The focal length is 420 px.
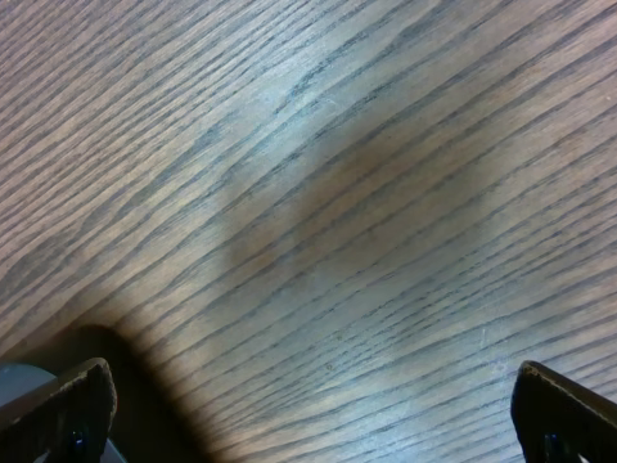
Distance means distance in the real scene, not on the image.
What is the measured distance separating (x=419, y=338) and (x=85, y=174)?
15.6 cm

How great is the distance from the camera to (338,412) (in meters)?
0.189

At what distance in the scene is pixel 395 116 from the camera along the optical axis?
15.5 centimetres

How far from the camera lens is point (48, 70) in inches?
6.47

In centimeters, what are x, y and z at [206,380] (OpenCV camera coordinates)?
(-4.7, 6.8, 19.2)

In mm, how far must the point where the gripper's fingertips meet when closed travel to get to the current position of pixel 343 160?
91

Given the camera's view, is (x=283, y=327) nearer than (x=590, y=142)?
No

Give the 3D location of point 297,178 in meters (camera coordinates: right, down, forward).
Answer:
(-0.004, -0.021, 0.165)

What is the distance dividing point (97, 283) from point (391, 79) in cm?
15.1

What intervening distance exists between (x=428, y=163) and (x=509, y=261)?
51 mm

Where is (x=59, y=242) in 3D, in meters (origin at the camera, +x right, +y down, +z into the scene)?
(-0.109, 0.005, 0.183)

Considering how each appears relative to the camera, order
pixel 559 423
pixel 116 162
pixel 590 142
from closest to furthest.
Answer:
pixel 559 423
pixel 590 142
pixel 116 162

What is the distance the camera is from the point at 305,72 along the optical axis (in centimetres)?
15.4

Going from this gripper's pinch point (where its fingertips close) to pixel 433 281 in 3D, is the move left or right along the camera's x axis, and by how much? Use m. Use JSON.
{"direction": "right", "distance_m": 0.050}

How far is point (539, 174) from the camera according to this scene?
0.506 ft

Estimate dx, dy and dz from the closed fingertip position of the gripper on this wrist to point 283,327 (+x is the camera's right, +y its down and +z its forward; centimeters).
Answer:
(-1.1, 0.7, 8.6)

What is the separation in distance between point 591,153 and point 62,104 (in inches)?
8.07

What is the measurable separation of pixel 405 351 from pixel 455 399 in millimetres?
32

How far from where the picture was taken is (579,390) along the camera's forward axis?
0.252 ft

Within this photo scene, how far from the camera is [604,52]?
142 mm

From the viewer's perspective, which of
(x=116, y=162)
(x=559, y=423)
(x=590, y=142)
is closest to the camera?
(x=559, y=423)

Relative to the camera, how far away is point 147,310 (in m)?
0.186

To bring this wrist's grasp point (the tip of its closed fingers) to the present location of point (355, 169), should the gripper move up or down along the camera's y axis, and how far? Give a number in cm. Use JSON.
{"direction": "up", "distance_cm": 5.9}

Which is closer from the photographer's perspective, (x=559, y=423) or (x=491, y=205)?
(x=559, y=423)

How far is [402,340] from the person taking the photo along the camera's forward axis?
0.579 ft

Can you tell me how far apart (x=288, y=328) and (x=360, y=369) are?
1.43 inches

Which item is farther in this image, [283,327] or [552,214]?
[283,327]
